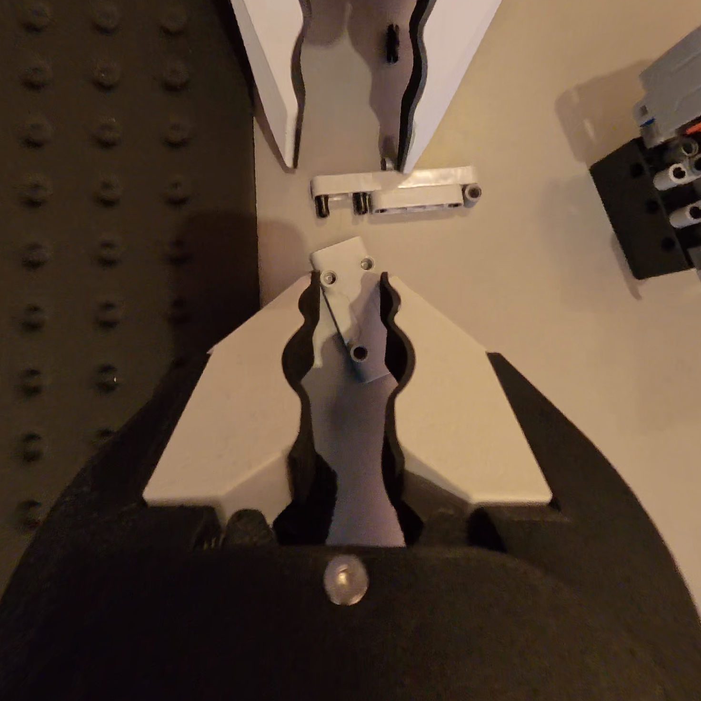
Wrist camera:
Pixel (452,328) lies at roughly 10.3 centimeters from the camera.
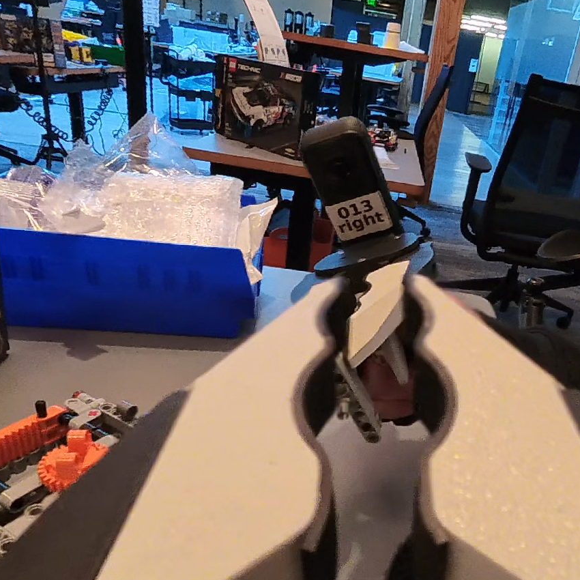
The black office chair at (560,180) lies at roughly 189.4 centimeters from the camera.
